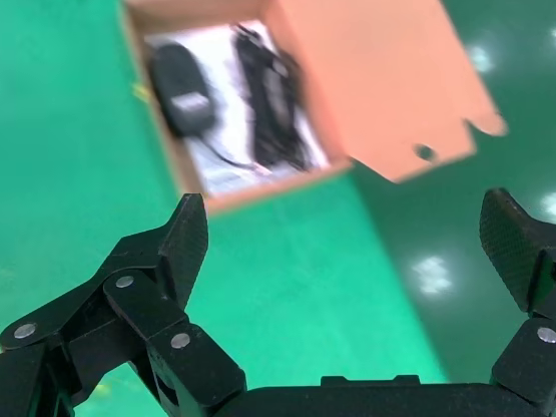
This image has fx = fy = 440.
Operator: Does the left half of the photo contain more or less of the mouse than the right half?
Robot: More.
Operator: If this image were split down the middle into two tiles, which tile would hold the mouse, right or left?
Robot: Left.
